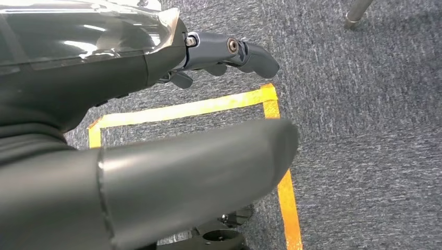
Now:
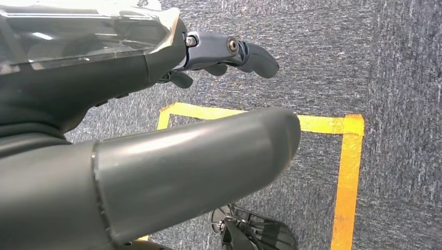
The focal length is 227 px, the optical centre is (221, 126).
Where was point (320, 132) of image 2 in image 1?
[245, 106]
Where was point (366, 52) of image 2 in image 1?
[261, 34]
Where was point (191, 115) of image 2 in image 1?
[124, 124]
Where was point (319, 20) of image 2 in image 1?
[219, 14]
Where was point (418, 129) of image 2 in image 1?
[311, 84]
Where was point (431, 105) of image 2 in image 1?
[314, 65]
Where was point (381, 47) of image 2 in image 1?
[270, 29]
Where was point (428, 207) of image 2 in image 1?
[332, 139]
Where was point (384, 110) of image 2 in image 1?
[286, 75]
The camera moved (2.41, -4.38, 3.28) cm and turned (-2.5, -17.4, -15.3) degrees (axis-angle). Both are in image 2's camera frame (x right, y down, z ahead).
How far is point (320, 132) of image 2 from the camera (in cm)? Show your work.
Match in image 1: (245, 106)
Lens distortion: small
Without the rotation = (245, 106) rotated by (2.5, 17.4, 15.3) degrees = (325, 111)
Parallax in y = 111 − 132 = -21 px
Pixels from centre = 111 − 126 = -15 px
Depth = (focal length × move down − pixels from centre × move ahead) ÷ parallax = (227 × (-4.38) − (-15) × 3.28) ÷ (-21) = (-994.26 − (-49.2)) ÷ (-21) = -945.06 ÷ (-21) = 45.0 cm
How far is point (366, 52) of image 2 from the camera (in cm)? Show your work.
Match in image 1: (261, 34)
Lens distortion: small
Without the rotation = (261, 34) rotated by (2.5, 17.4, 15.3) degrees = (369, 36)
Parallax in y = 36 − 52 = -16 px
Pixels from centre = 36 − 126 = -90 px
Depth = (focal length × move down − pixels from centre × move ahead) ÷ parallax = (227 × (-4.38) − (-90) × 3.28) ÷ (-16) = (-994.26 − (-295.2)) ÷ (-16) = -699.06 ÷ (-16) = 43.7 cm
